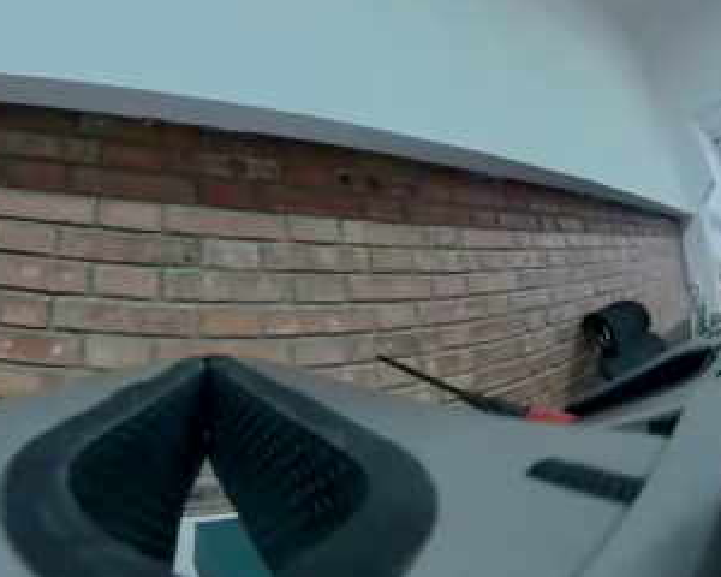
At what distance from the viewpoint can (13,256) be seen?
385mm

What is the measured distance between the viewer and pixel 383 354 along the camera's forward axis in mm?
781

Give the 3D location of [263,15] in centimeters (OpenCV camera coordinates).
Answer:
(-14.3, -50.0, 53.8)

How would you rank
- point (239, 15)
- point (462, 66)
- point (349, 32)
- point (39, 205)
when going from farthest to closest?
1. point (462, 66)
2. point (349, 32)
3. point (239, 15)
4. point (39, 205)

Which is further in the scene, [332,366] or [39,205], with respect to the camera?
[332,366]

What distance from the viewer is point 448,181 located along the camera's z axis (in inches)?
37.91

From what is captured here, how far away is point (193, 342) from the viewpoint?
558mm

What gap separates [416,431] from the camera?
8.4 cm

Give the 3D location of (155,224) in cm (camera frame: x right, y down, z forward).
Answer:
(-33.1, -9.4, 52.7)

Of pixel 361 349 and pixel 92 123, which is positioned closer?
pixel 92 123

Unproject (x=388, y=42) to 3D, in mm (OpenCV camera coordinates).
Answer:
(101, -529, 723)

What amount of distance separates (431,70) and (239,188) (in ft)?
1.77

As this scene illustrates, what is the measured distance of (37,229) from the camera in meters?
0.41

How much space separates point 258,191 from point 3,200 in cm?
46.0

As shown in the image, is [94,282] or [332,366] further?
[332,366]

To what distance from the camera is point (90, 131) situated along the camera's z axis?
1.500ft

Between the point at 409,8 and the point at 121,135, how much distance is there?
0.79m

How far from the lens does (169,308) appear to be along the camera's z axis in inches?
21.15

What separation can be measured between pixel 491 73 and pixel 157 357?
3.547ft

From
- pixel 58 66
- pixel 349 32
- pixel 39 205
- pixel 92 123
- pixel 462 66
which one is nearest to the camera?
pixel 58 66

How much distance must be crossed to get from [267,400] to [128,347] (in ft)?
1.71

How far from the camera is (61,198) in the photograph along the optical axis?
16.96 inches

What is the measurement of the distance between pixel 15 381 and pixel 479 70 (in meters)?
1.23
